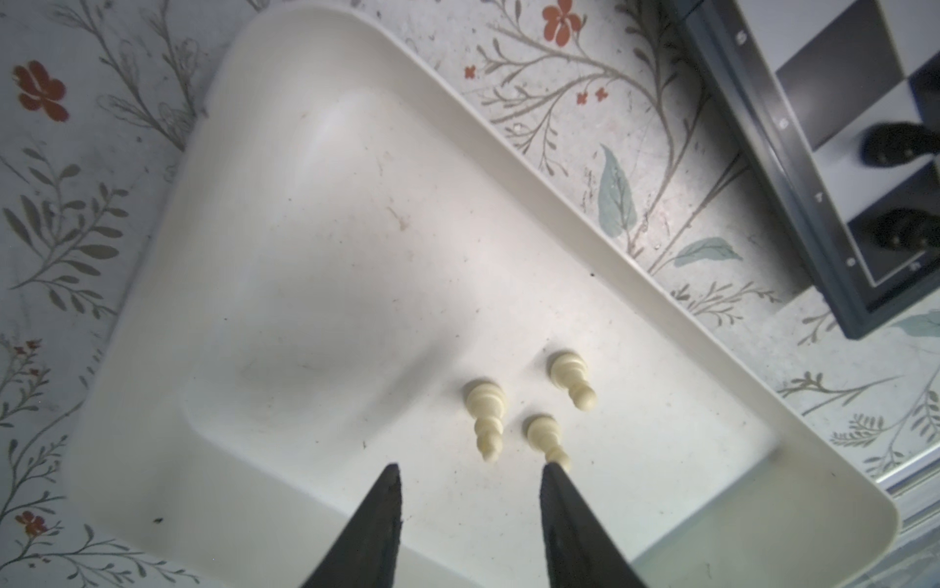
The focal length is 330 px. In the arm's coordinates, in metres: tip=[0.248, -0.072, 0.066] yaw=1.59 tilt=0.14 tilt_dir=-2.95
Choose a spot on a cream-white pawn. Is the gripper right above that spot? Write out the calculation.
Cream-white pawn: at (487, 397)
Going straight down, the gripper lands at: (469, 376)
Error right in the image ~ 0.007 m
Error up in the image ~ -0.006 m
Image right, in the arm's axes = (cos(yaw), sin(yaw)) = (cos(1.59), sin(1.59)) = (-0.019, 1.000)
Image up, in the arm's axes = (-sin(yaw), cos(yaw)) = (-1.000, -0.019)
Move = error right * image right + error up * image up = 0.007 * (-0.019, 1.000) + (-0.006) * (-1.000, -0.019) = (0.006, 0.007) m
New position = tip + move = (0.248, -0.072) + (0.006, 0.007) = (0.254, -0.065) m
Distance to move = sqrt(0.006**2 + 0.007**2) = 0.009 m
Lined up (within 0.02 m)? 0.009 < 0.02, so yes
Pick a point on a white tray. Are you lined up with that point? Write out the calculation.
White tray: at (373, 264)
Going straight down, the gripper lands at: (469, 376)
Error right in the image ~ -0.038 m
Error up in the image ~ 0.048 m
Image right, in the arm's axes = (cos(yaw), sin(yaw)) = (cos(1.59), sin(1.59)) = (-0.019, 1.000)
Image up, in the arm's axes = (-sin(yaw), cos(yaw)) = (-1.000, -0.019)
Move = error right * image right + error up * image up = -0.038 * (-0.019, 1.000) + 0.048 * (-1.000, -0.019) = (-0.047, -0.039) m
New position = tip + move = (0.248, -0.072) + (-0.047, -0.039) = (0.201, -0.111) m
Distance to move = sqrt((-0.047)**2 + (-0.039)**2) = 0.061 m
Lined up (within 0.02 m)? 0.061 >= 0.02, so no
